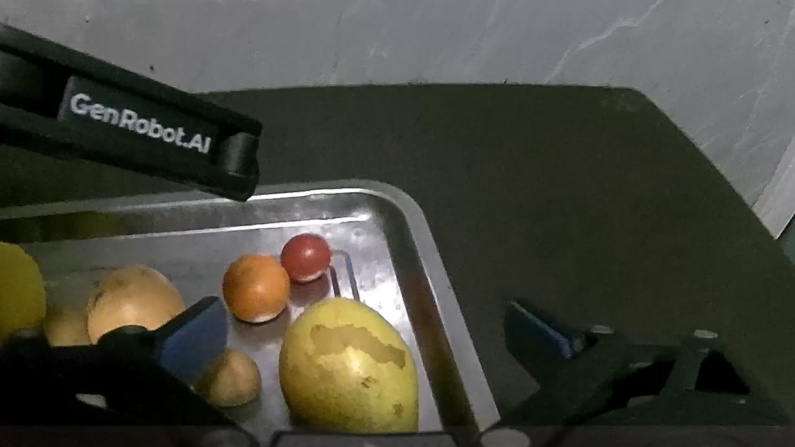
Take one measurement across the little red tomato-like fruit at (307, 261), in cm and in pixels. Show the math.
Actual size ≈ 2.3 cm
Edge pixels: (296, 235), (315, 279)
Size in the image = √((315 - 296)² + (279 - 235)²) = 48 px
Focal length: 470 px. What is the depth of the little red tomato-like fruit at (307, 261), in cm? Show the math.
Depth = focal length · actual size / size in the image = 470 · 2.3 / 48 = 22.5 cm
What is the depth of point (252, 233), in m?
0.262
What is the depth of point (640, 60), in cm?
43.1
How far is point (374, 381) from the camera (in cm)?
15.0
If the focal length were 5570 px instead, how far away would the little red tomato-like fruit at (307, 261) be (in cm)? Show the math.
Depth = focal length · actual size / size in the image = 5570 · 2.3 / 48 = 266.9 cm
